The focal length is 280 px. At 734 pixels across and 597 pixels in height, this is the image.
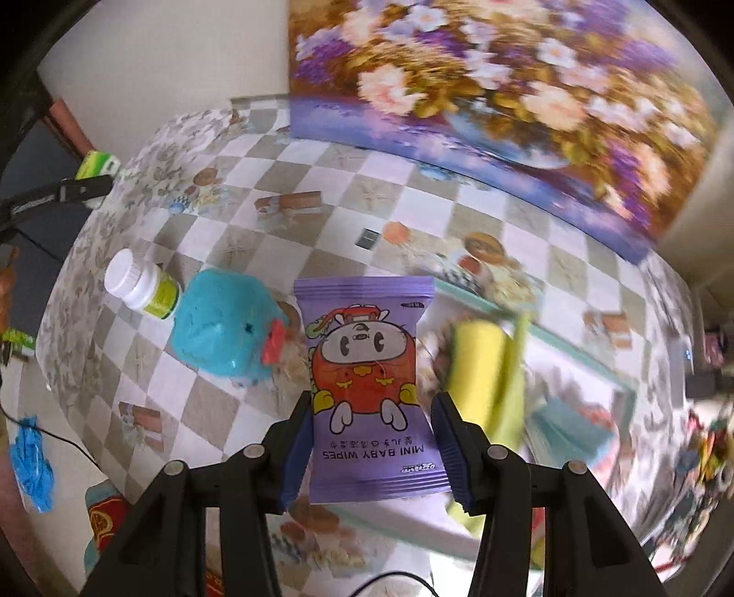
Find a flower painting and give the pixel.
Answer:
(504, 78)

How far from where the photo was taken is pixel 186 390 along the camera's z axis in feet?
0.85

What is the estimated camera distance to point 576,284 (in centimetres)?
28.1

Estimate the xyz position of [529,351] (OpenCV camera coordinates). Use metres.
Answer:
(0.164, 0.029, 0.260)

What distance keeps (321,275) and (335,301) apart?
17.9cm

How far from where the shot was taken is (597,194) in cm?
25.1

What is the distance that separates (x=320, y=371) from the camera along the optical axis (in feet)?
0.36

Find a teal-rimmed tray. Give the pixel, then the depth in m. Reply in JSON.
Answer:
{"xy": [573, 358], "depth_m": 0.254}

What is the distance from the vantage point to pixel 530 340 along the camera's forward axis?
257 millimetres

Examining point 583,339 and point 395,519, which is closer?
point 395,519

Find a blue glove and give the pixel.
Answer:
(29, 463)

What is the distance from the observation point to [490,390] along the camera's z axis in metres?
0.21

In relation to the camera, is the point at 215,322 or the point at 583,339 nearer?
the point at 215,322

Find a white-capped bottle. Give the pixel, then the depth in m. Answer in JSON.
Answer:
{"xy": [137, 284], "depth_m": 0.211}

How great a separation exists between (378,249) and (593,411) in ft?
1.02

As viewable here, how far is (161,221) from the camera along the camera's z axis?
332mm

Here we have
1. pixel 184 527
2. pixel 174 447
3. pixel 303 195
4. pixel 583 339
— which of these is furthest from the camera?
pixel 303 195

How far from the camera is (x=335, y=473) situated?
98 millimetres

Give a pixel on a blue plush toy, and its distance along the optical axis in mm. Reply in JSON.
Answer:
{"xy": [225, 321], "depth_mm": 190}

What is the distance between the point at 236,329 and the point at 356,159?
28.7cm

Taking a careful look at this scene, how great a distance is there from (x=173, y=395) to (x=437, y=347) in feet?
0.96

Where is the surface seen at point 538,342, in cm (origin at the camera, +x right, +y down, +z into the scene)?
(17.1, 2.0, 25.3)

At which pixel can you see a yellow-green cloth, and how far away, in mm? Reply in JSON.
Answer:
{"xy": [486, 376], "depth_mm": 205}
